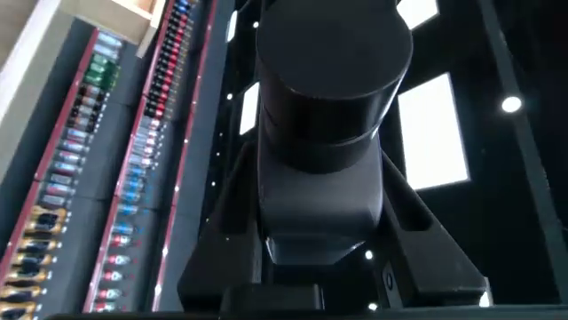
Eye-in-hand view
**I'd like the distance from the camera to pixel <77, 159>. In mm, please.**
2070

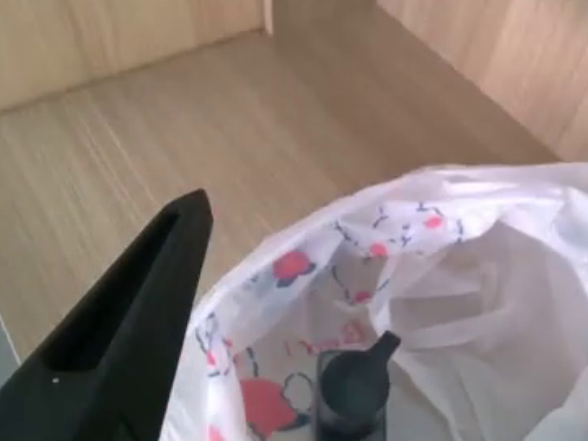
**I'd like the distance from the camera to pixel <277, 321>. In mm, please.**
368

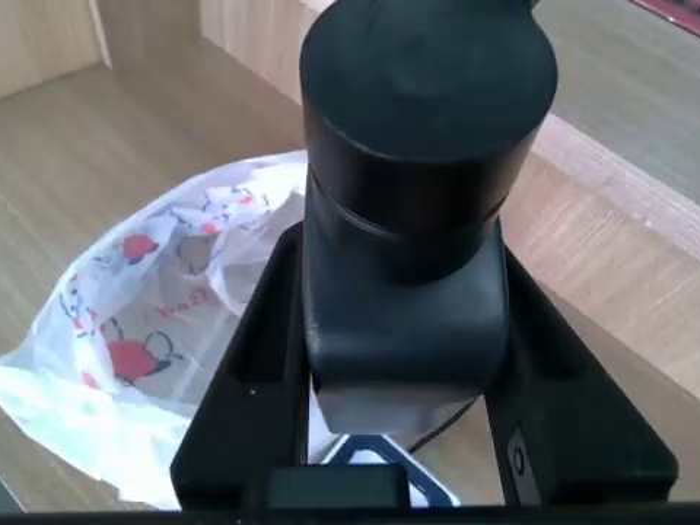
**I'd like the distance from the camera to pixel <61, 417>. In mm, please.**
265

